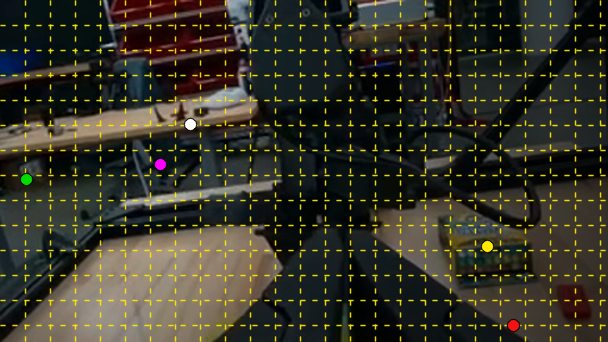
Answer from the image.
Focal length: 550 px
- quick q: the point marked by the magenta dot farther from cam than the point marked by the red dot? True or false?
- True
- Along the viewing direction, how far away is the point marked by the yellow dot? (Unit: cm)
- 52.7 cm
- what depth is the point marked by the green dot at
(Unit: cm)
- 508.7 cm
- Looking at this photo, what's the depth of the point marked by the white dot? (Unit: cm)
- 248.4 cm
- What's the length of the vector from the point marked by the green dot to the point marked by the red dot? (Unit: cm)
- 539.3 cm
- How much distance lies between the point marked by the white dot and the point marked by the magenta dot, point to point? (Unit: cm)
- 104.9 cm
